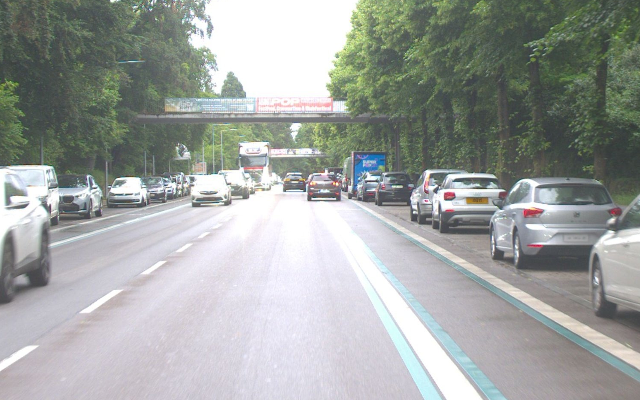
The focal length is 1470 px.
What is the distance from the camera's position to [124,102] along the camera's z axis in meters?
75.9

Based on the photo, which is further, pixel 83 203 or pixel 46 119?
pixel 46 119

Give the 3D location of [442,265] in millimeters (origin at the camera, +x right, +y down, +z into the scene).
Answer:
(1939, 1037, 23336)

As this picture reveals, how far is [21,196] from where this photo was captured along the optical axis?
1881cm

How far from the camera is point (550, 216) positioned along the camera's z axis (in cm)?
2270

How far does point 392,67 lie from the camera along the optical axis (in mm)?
66547

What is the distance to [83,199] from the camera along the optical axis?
53.9 m

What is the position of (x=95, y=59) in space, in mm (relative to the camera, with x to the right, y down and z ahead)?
(-9478, -5894, 62081)

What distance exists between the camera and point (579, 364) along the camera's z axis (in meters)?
11.5

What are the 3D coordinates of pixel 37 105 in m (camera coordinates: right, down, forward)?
(-12.14, -4.04, 63.15)

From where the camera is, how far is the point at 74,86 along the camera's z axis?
61.0 metres

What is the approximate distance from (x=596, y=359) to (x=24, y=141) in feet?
147

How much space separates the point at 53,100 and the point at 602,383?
54371 millimetres

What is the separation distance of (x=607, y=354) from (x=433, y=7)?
3195 centimetres

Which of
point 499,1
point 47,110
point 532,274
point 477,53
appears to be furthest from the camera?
point 47,110

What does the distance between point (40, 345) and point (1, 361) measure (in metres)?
1.23

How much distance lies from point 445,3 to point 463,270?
72.8ft

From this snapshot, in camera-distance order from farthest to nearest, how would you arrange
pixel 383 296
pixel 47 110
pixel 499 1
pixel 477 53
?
pixel 47 110
pixel 477 53
pixel 499 1
pixel 383 296

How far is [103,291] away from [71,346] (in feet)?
19.2

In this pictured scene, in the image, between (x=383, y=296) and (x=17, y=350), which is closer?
(x=17, y=350)

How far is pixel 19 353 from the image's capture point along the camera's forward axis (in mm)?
12267

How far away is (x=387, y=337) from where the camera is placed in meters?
13.5

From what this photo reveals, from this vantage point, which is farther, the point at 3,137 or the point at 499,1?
the point at 3,137
